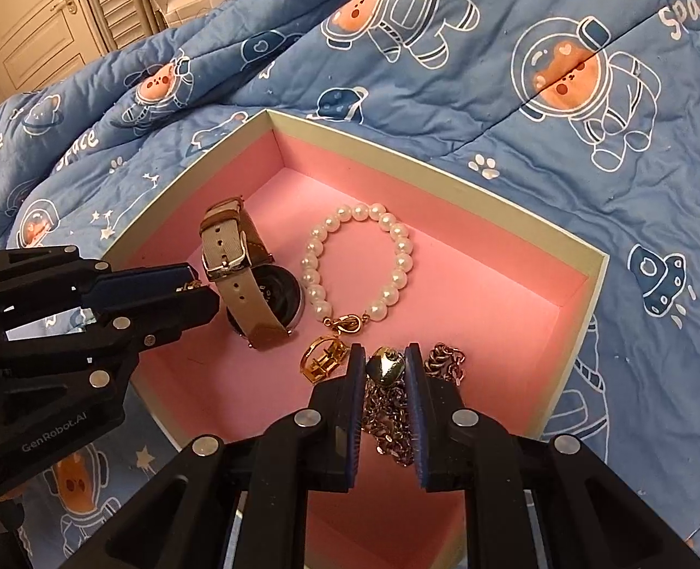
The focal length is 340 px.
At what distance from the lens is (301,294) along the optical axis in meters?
0.164

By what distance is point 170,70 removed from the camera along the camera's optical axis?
22.8cm

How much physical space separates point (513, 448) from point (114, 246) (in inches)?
7.48

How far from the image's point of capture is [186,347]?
16.4cm

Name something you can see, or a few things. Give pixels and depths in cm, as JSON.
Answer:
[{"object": "gold heart pendant", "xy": [387, 366], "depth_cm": 12.1}]

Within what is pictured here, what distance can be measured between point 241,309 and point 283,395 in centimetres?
4.5

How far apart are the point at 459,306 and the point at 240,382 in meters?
0.112

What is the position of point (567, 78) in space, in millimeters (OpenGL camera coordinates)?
(130, 125, -144)

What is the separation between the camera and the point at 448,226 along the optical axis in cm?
15.9

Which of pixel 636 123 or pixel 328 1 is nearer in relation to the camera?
pixel 636 123

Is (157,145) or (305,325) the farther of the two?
(157,145)

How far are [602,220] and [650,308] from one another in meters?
0.064

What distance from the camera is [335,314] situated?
162mm

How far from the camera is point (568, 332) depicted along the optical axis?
0.108 m

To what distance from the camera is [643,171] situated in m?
0.142

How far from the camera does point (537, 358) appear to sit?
0.136m

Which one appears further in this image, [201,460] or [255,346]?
[255,346]

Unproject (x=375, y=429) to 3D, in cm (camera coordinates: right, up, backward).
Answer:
(1.0, -6.1, -13.2)
